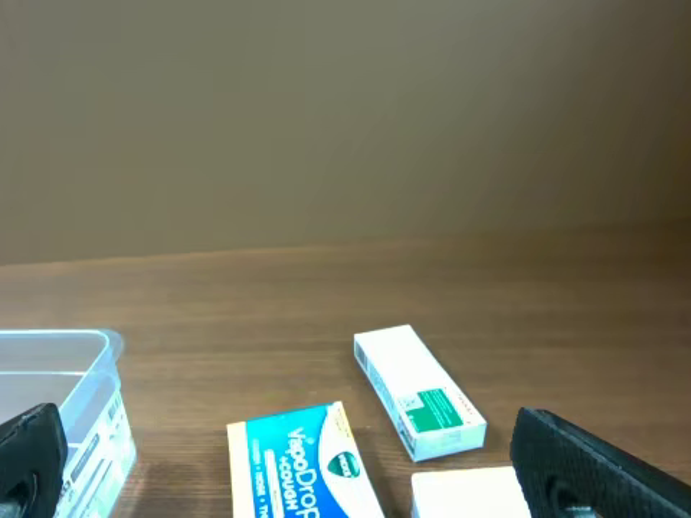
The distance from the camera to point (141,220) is 61 cm.
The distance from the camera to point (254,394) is 37 cm.
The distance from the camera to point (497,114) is 58 cm.
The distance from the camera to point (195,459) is 32 cm.
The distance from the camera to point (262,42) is 52 cm.
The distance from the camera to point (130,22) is 50 cm.
